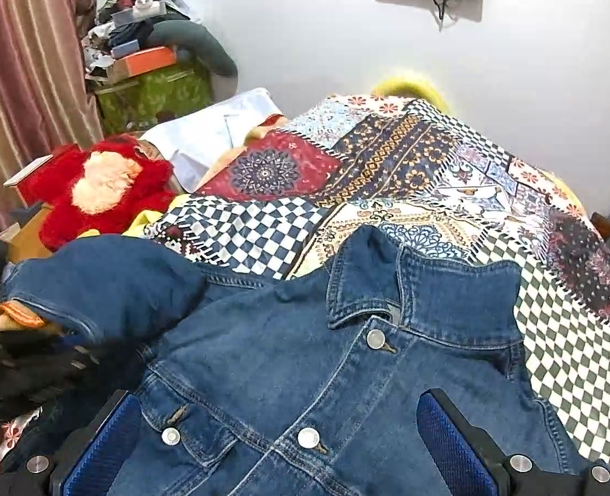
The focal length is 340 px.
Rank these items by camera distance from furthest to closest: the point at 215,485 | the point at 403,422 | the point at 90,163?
the point at 90,163
the point at 403,422
the point at 215,485

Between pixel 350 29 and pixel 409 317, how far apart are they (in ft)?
4.482

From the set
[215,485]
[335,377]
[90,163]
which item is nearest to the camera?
[215,485]

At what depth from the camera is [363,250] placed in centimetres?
32.3

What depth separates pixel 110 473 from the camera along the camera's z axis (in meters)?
0.071

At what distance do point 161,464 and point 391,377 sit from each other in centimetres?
20.9

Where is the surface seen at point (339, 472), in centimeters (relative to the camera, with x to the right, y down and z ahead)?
(2.8, 15.9, 20.2)

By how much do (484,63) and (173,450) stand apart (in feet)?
4.869

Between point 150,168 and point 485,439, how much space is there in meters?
0.669

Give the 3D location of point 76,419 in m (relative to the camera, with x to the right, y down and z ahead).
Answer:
(-0.228, 0.165, 0.246)

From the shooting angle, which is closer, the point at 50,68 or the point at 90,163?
the point at 90,163

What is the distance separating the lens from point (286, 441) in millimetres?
220

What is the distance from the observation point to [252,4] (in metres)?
1.265

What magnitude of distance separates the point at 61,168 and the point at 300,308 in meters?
0.565

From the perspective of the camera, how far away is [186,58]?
1353 mm

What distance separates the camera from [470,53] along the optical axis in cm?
105.4

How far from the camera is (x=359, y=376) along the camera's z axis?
0.843ft

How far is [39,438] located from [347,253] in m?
0.377

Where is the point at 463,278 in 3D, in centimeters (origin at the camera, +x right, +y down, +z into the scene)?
(14.5, 2.4, 28.1)

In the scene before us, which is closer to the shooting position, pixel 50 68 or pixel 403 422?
pixel 403 422

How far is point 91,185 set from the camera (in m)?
0.517

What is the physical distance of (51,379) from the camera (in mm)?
152
